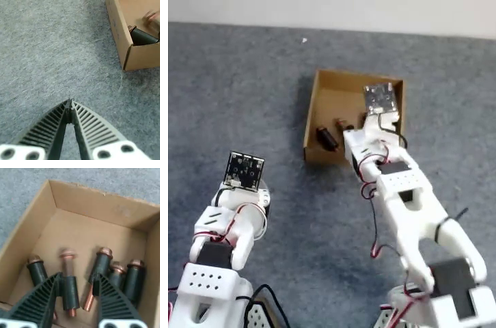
Guess how far the cardboard box at x=105, y=195 is from the lens. Answer in a sentence.
=> The cardboard box at x=105, y=195 lies at roughly 178 mm from the camera.
Guess how far the spot at pixel x=104, y=308 is from the lens. Answer in a sentence.
=> The spot at pixel x=104, y=308 lies at roughly 86 mm from the camera.
Guess how far the spot at pixel x=105, y=301 is from the lens. Answer in a sentence.
=> The spot at pixel x=105, y=301 lies at roughly 92 mm from the camera.
Guess how far the spot at pixel x=64, y=298 is from the lens. Answer in a sentence.
=> The spot at pixel x=64, y=298 lies at roughly 161 mm from the camera.
Guess how far the spot at pixel x=23, y=315 is from the lens. Answer in a sentence.
=> The spot at pixel x=23, y=315 lies at roughly 80 mm from the camera.
Guess how far the spot at pixel x=81, y=208 is from the lens. Answer in a sentence.
=> The spot at pixel x=81, y=208 lies at roughly 210 mm from the camera.
Can you tell how far the spot at pixel x=122, y=314 is from the camera? Answer in a sentence.
=> In this image, the depth of the spot at pixel x=122, y=314 is roughly 82 mm.
